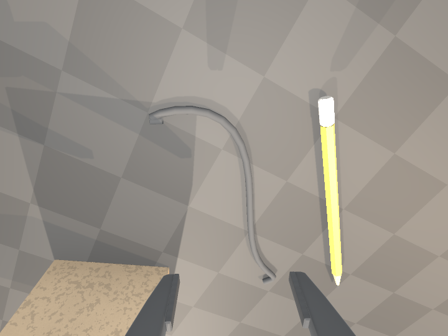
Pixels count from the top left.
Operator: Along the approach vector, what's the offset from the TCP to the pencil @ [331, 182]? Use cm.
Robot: 4.9
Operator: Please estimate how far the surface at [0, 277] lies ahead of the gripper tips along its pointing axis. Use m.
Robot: 0.061
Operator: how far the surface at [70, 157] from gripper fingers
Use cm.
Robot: 11.3
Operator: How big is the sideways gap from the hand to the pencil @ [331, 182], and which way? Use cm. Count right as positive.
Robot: 5.9
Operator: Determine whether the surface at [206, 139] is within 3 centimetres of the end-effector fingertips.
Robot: No.
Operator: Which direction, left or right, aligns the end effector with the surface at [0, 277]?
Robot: left
